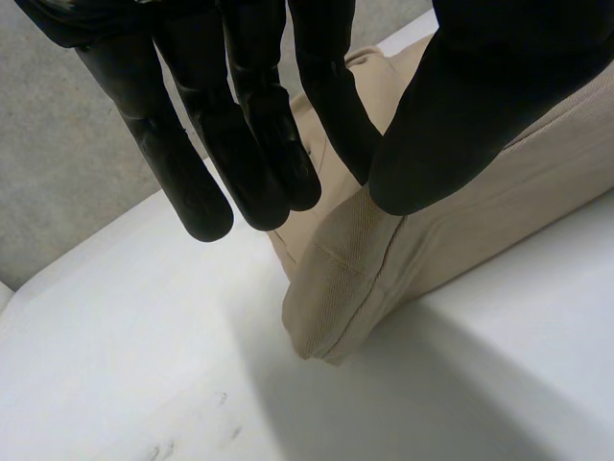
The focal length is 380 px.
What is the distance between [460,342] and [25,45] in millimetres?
703

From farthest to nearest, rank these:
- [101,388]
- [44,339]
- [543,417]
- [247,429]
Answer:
[44,339], [101,388], [247,429], [543,417]

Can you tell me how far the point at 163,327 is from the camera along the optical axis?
28.5 centimetres

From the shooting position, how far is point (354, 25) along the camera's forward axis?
733 mm

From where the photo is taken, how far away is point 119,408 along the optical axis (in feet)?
0.759

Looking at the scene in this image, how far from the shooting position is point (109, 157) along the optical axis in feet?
2.105

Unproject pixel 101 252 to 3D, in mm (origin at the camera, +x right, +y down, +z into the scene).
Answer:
(-297, 27, 538)

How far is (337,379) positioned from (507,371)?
7.1 cm

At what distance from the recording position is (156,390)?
9.01 inches

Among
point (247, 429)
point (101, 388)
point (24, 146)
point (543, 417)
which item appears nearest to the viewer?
point (543, 417)

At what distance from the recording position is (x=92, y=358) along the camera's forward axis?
29.9cm

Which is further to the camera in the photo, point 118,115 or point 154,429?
point 118,115

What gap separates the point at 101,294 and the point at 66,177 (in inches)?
13.05

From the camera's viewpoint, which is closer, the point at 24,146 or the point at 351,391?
the point at 351,391

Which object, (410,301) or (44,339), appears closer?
(410,301)

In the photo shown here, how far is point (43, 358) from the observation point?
13.70 inches

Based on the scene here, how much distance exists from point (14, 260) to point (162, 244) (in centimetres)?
39.2

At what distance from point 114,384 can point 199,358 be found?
0.072 meters

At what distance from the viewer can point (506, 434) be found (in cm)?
12.5

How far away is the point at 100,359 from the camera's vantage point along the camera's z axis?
29.2cm

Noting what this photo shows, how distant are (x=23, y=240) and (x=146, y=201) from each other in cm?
20.9

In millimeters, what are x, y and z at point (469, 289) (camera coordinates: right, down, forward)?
(75, 26, 175)

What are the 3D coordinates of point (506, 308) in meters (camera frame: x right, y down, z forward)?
(0.085, 0.032, 0.160)
